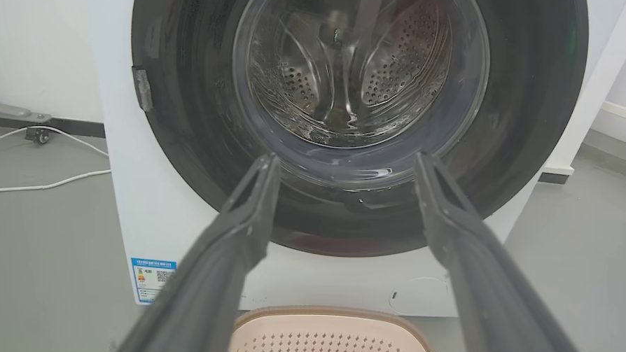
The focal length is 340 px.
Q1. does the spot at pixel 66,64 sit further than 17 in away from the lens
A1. Yep

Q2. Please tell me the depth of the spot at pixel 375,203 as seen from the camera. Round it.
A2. Around 18 in

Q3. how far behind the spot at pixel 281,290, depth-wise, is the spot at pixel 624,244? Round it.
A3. Around 13 in

